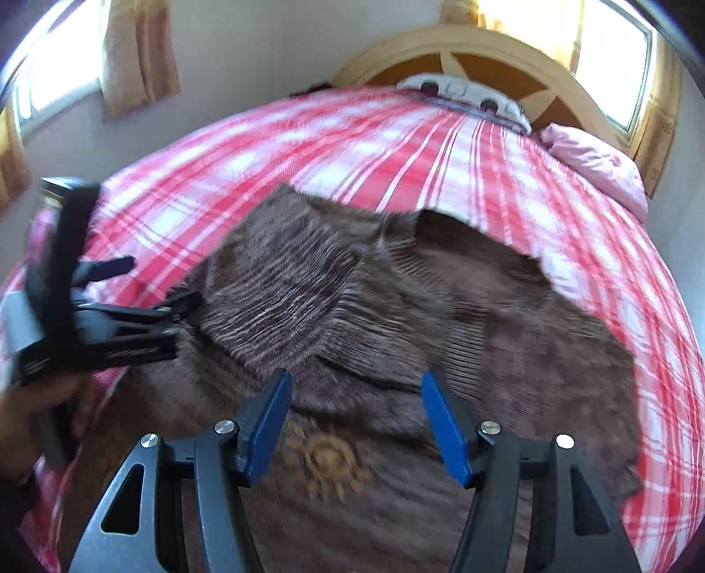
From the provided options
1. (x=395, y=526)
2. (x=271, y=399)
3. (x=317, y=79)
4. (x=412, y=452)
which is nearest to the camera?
(x=271, y=399)

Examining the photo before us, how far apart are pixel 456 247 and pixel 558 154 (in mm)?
975

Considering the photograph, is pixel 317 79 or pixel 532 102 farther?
pixel 317 79

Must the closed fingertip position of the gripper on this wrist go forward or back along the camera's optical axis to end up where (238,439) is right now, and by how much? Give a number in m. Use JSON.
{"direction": "back", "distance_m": 0.062}

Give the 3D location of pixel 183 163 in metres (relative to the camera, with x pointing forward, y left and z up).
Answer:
(0.386, 0.325, 0.262)

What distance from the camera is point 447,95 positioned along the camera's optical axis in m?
0.88

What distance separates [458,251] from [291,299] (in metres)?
0.16

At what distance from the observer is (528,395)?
16.3cm

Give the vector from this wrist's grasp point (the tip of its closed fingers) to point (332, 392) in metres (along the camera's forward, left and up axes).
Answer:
(0.031, 0.016, -0.018)

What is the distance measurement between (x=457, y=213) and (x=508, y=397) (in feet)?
0.75

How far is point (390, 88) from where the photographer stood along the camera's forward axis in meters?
1.08

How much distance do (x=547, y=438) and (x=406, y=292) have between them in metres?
0.16

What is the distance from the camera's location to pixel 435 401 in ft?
0.31

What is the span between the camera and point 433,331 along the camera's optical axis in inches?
7.63

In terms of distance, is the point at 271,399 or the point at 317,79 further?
the point at 317,79

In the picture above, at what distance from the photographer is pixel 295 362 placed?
0.556 ft

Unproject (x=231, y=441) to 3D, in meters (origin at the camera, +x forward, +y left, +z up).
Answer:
(0.067, 0.037, -0.041)

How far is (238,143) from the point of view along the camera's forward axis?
444 mm

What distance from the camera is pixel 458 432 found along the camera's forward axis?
0.07 metres

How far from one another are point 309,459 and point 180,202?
0.36 m

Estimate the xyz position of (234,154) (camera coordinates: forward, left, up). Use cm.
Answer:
(40.3, 22.1, 26.8)

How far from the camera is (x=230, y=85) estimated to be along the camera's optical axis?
1.11 metres

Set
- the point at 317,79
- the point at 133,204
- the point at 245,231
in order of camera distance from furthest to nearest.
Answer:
the point at 317,79
the point at 133,204
the point at 245,231

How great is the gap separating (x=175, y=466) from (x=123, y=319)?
13.2 centimetres

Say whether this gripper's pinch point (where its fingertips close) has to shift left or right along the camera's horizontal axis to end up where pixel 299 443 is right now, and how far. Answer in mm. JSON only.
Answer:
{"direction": "left", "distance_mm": 34}

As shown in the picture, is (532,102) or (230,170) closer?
(230,170)

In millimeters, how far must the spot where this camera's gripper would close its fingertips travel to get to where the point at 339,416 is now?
40
